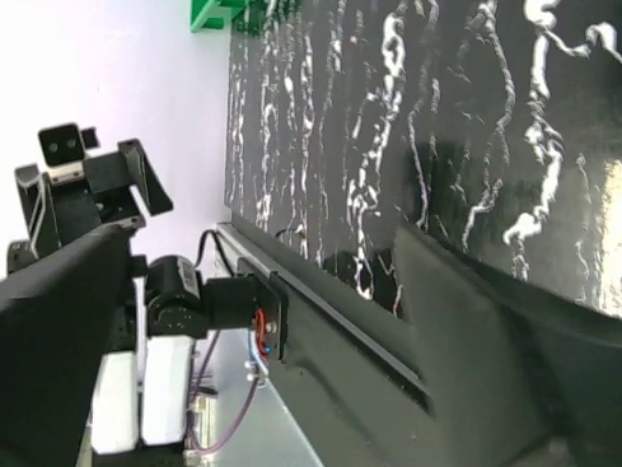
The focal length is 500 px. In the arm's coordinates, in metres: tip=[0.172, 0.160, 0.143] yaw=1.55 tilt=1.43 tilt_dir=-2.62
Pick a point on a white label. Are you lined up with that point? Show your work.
White label: pixel (186, 269)
Spot straight below the gripper: (609, 230)
Gap right in the picture ≈ -0.447 m
Gap up in the picture ≈ -0.035 m
Picture right, in the arm's axes = (cos(yaw), sin(yaw)) = (cos(1.55), sin(1.55)) = (0.021, 1.000)
Picture up, in the arm's axes = (-sin(yaw), cos(yaw)) = (-1.000, 0.021)
Move = gap right × picture right + gap up × picture up = -0.447 × (0.021, 1.000) + (-0.035) × (-1.000, 0.021) = (0.026, -0.448) m
New position = tip + move = (0.172, 0.160) + (0.026, -0.448) = (0.198, -0.288) m
Distance to move = √(0.026² + (-0.448)²) = 0.449 m
Lined up (within 0.02 m)? 0.449 ≥ 0.02, so no
